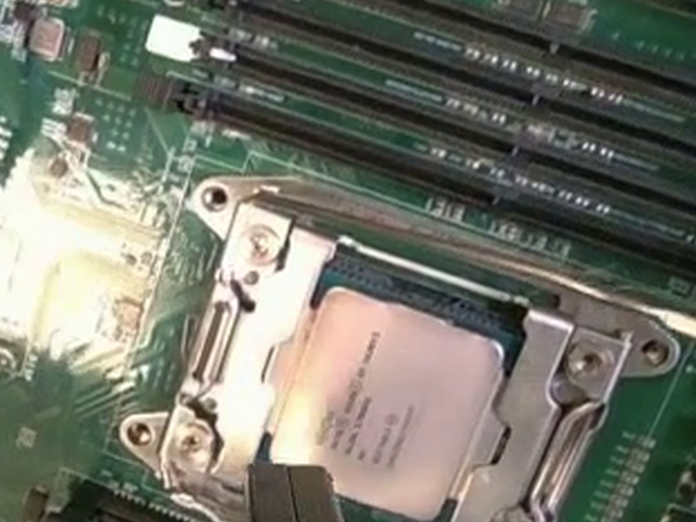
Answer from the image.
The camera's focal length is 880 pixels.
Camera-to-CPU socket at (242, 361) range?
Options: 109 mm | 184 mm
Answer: 184 mm
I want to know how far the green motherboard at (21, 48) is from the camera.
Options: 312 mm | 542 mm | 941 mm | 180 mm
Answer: 180 mm
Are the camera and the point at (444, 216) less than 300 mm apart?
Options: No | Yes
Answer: Yes
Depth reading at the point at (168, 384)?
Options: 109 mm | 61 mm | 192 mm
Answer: 192 mm
